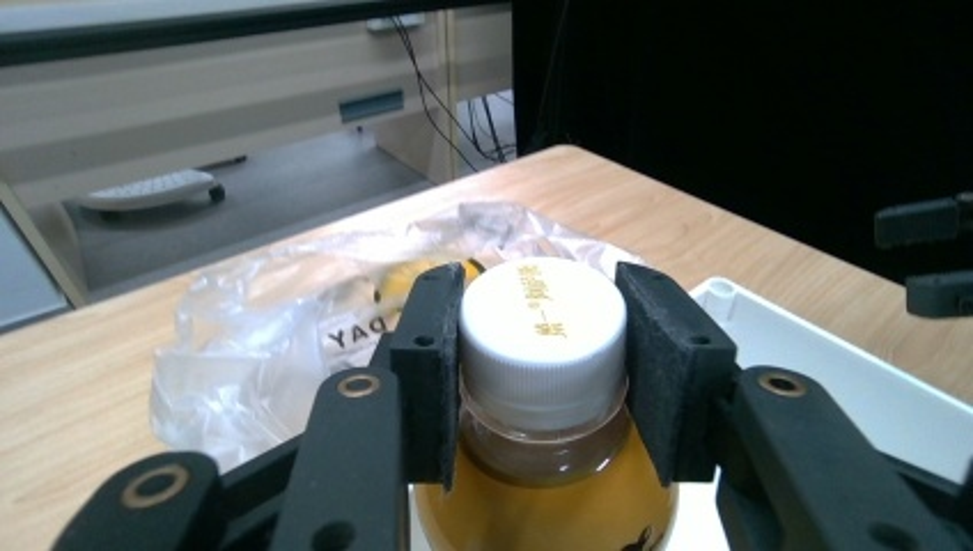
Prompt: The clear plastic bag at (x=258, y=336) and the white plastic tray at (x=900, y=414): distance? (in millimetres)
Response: 363 mm

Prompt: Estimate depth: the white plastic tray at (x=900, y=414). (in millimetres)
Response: 266 mm

